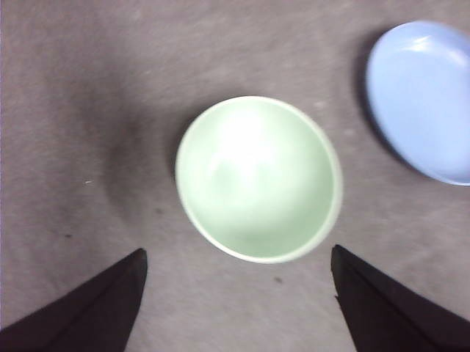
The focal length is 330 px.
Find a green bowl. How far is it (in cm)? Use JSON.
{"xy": [258, 178], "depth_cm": 31.4}
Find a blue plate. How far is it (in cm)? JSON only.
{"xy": [426, 99], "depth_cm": 39.6}
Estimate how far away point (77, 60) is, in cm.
30.8
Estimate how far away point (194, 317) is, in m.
0.28
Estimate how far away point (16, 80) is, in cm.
29.1
